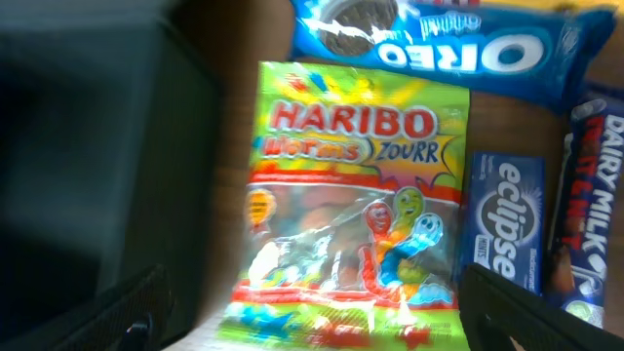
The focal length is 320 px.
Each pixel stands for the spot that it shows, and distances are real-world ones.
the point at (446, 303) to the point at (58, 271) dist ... 27.1cm
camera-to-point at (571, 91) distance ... 18.0cm
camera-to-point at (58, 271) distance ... 23.7cm
